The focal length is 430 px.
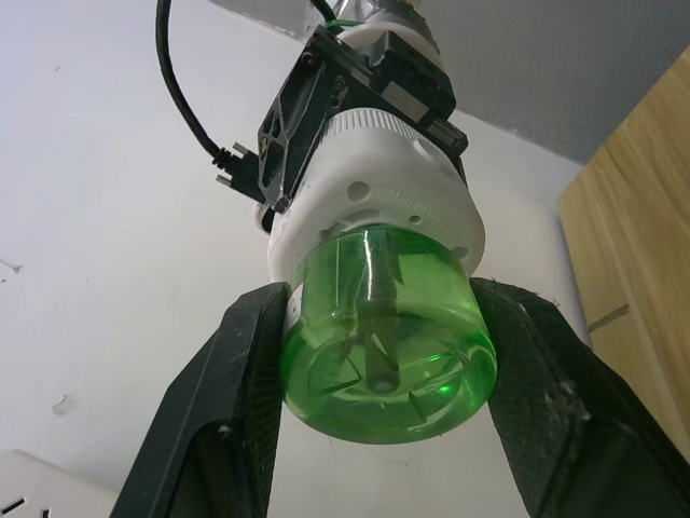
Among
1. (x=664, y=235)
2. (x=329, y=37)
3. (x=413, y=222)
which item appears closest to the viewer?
(x=413, y=222)

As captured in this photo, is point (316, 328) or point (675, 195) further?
point (675, 195)

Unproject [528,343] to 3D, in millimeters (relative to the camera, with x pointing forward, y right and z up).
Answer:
(70, 31, -14)

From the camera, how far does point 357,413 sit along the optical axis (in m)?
0.085

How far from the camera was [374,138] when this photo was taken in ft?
0.345

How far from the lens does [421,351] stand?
7.7 cm

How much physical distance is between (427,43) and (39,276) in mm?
294

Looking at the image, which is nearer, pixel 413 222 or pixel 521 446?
pixel 521 446

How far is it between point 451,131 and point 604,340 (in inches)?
11.77

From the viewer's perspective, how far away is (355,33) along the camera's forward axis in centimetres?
16.6

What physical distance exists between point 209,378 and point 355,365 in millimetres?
26

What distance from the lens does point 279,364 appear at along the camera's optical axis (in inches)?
3.13

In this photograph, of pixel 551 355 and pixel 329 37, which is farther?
pixel 329 37

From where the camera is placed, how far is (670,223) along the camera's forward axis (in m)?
0.338

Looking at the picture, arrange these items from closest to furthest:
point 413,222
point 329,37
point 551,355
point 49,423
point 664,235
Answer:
point 551,355, point 413,222, point 329,37, point 49,423, point 664,235

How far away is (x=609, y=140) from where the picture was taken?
18.43 inches

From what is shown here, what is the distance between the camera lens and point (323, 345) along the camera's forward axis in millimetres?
75

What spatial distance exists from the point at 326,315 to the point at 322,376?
1.3 cm

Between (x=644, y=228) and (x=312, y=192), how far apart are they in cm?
37.6

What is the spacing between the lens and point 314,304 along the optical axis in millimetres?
78

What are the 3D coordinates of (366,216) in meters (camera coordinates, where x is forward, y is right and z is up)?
(0.103, 0.006, 0.009)

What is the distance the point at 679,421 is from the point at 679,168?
0.207m

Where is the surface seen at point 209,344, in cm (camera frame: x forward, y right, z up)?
(7.1, -2.2, -1.5)
